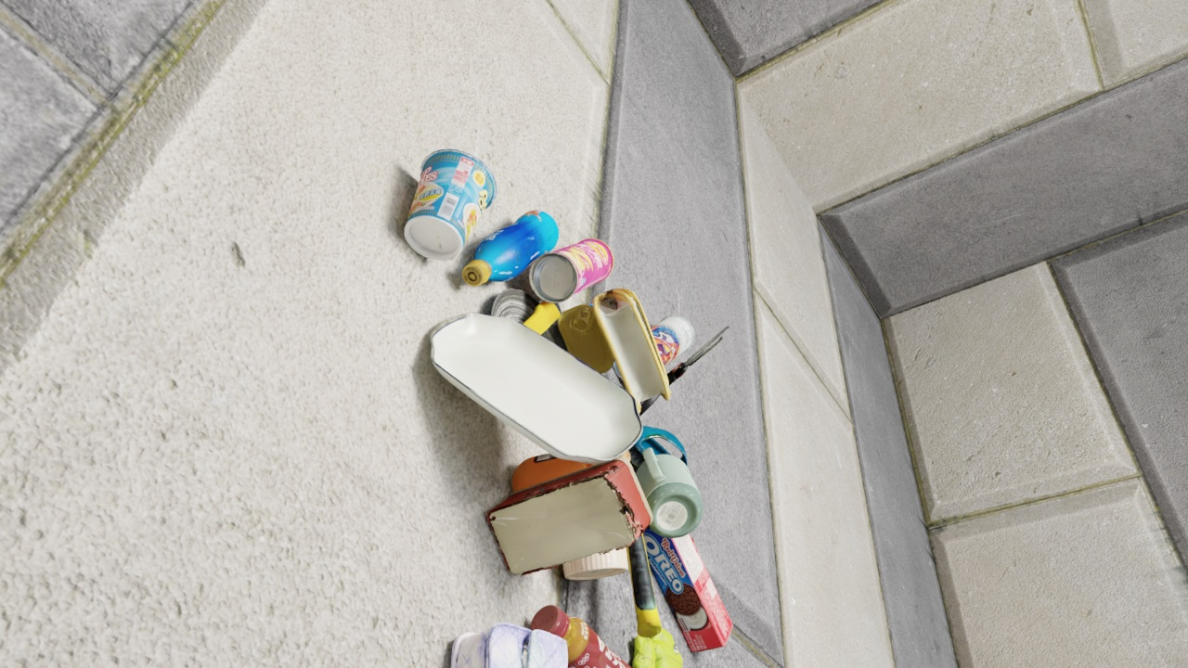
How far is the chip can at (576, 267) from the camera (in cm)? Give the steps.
Edges: (530, 287), (612, 253)
Real size parallel to the image plane ≈ 12.9 cm
Size in pixels = √((612 − 530)² + (287 − 253)²) = 89 px
Focal length ≈ 850 px
Distance = focal length × real size / size in pixels = 850 × 12.9 / 89 = 123.2 cm
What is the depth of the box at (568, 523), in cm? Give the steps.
Edges: (486, 517), (650, 517)
Real size parallel to the image plane ≈ 17.9 cm
Size in pixels = 650 − 486 = 164 px
Distance = focal length × real size / size in pixels = 850 × 17.9 / 164 = 92.8 cm
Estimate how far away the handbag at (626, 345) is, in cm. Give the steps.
Edges: (610, 289), (654, 398)
Real size parallel to the image plane ≈ 16.7 cm
Size in pixels = √((654 − 610)² + (398 − 289)²) = 118 px
Distance = focal length × real size / size in pixels = 850 × 16.7 / 118 = 120.3 cm
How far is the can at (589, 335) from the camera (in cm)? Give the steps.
Edges: (574, 306), (601, 373)
Real size parallel to the image plane ≈ 10.4 cm
Size in pixels = √((601 − 574)² + (373 − 306)²) = 72 px
Distance = focal length × real size / size in pixels = 850 × 10.4 / 72 = 122.8 cm
